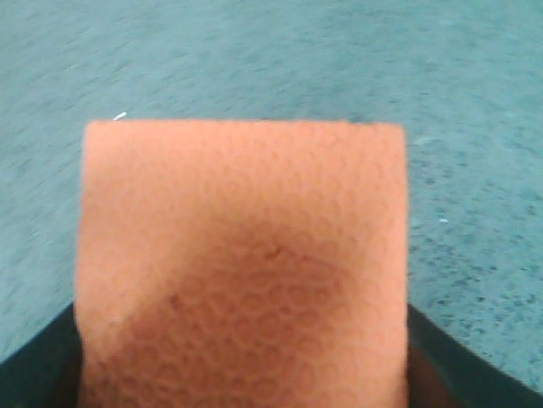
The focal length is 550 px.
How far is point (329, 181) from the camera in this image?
0.322ft

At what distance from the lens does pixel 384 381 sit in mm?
93

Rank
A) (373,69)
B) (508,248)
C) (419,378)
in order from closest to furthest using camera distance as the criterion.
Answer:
(419,378) → (508,248) → (373,69)

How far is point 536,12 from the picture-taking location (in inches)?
10.71

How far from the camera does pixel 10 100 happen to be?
26.9 cm

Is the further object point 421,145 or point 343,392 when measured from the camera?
point 421,145

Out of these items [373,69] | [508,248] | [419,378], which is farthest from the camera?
[373,69]

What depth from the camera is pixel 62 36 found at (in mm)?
279

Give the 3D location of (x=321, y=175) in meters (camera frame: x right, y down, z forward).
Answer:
(0.009, -0.005, 0.098)

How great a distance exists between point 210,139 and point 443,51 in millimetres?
201

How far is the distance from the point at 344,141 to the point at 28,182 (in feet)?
0.657

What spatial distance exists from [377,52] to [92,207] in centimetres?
20.5

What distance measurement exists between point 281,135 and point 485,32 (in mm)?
209

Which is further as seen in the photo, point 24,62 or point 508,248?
point 24,62

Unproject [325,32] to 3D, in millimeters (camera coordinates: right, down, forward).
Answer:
(26, -84, 274)

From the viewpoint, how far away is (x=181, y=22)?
0.279 meters

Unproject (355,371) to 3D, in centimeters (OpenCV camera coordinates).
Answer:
(1.4, 2.8, 9.3)

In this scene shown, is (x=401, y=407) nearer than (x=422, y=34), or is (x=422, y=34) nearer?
(x=401, y=407)

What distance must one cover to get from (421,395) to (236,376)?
29 millimetres

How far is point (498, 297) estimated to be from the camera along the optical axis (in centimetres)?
23.1

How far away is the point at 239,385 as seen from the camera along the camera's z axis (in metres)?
0.092

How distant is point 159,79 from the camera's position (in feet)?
0.883
